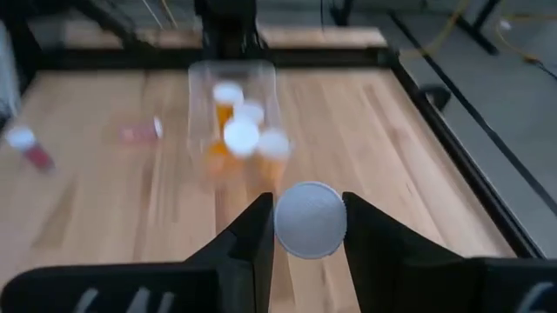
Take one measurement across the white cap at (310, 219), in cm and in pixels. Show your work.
True size ≈ 2.5 cm
Opposite edges: (310, 182), (310, 258)
Size in the image = 258 − 182 = 76 px
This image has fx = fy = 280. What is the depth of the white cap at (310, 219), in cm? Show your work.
Distance = focal length × true size / size in the image = 280 × 2.5 / 76 = 9.2 cm
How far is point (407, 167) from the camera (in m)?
0.48
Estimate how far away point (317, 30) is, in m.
0.74
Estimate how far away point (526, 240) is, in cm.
39.3
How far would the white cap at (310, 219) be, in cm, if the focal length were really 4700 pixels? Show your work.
Distance = focal length × true size / size in the image = 4700 × 2.5 / 76 = 154.6 cm
